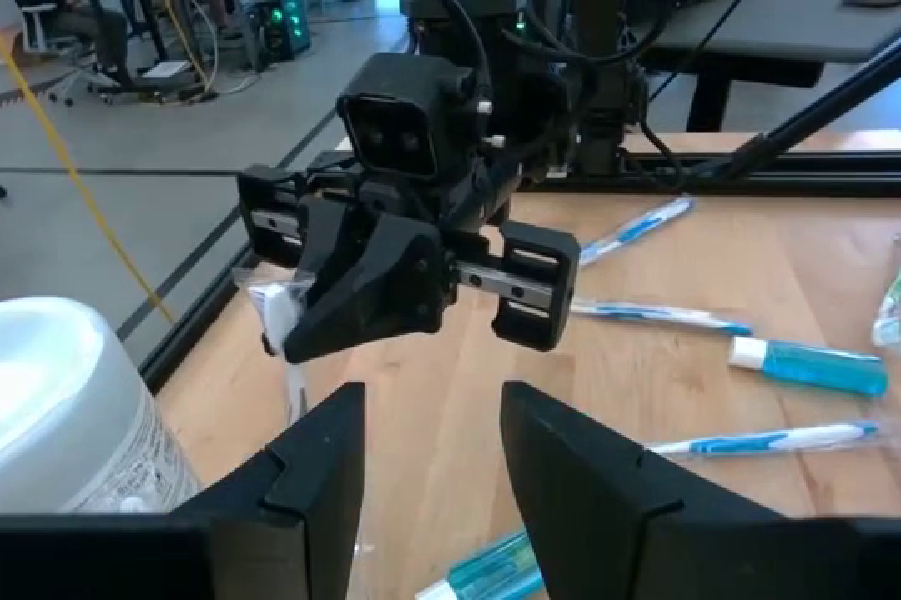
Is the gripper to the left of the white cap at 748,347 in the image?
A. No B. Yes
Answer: B. Yes
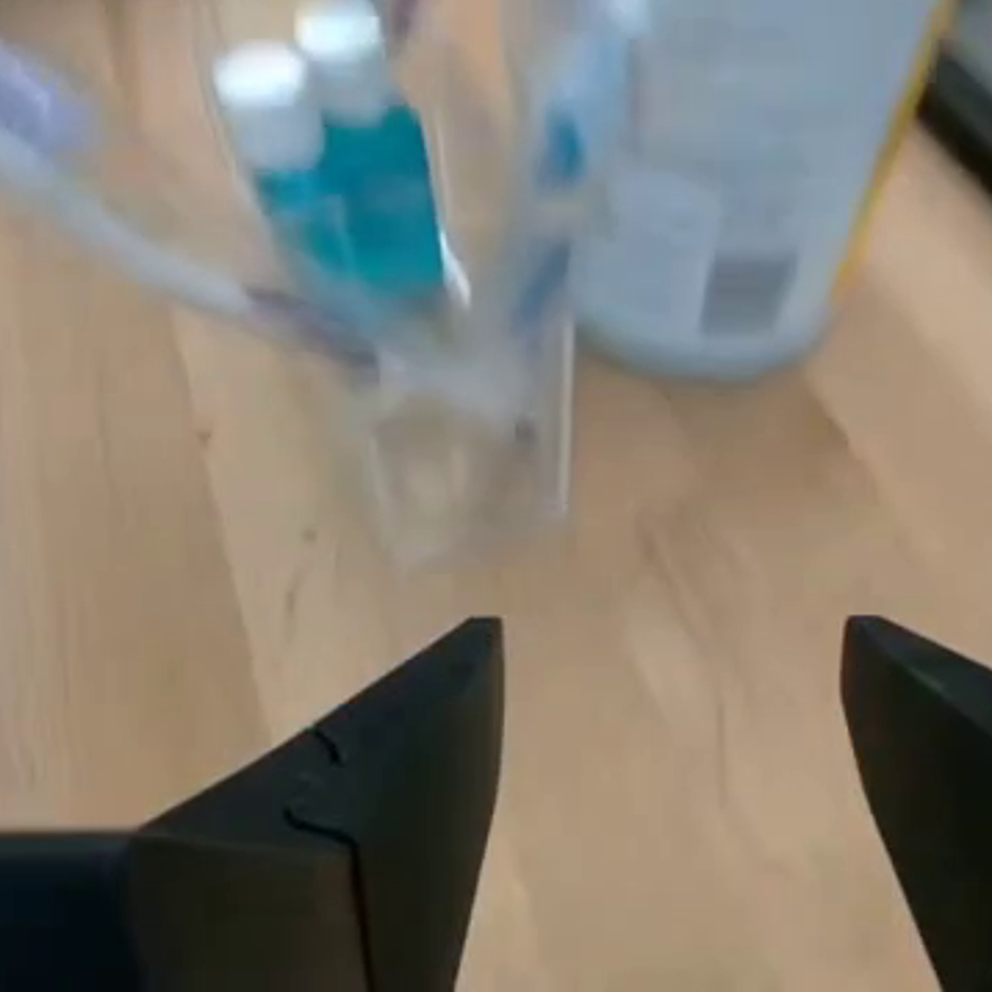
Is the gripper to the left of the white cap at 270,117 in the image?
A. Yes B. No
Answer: B. No
